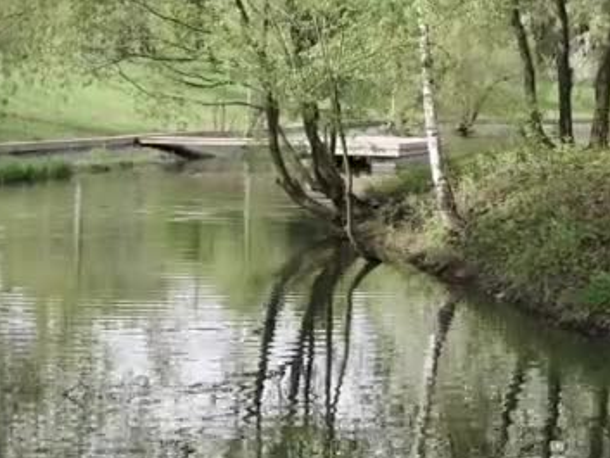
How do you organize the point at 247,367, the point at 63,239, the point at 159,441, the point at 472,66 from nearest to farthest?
1. the point at 159,441
2. the point at 247,367
3. the point at 63,239
4. the point at 472,66

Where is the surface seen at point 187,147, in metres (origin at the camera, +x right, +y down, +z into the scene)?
(-5.11, -3.54, 62.59)

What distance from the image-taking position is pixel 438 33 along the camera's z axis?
31.6m

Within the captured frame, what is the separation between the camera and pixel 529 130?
101 feet

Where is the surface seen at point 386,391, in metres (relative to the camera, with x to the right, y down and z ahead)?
(1.00, 2.00, 17.59)

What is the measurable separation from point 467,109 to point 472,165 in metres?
22.3

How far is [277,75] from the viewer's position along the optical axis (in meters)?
28.8

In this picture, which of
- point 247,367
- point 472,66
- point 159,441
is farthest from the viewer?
point 472,66

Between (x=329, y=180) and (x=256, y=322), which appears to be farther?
(x=329, y=180)

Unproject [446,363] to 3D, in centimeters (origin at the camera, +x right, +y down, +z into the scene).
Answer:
(192, 183, 1937)

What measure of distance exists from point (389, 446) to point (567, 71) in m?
18.9

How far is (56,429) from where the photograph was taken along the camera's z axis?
15039 mm

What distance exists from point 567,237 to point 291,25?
8574 mm

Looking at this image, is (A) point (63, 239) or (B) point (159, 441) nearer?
(B) point (159, 441)

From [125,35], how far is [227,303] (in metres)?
8.79

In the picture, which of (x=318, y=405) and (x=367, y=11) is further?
(x=367, y=11)

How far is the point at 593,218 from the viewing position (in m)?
24.4

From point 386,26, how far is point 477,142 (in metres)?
17.8

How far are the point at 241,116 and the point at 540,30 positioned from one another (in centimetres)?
970

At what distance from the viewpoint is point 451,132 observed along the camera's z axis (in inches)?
2283

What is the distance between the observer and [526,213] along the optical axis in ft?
87.3

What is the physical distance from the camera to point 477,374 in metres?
18.6

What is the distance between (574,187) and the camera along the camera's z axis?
1030 inches
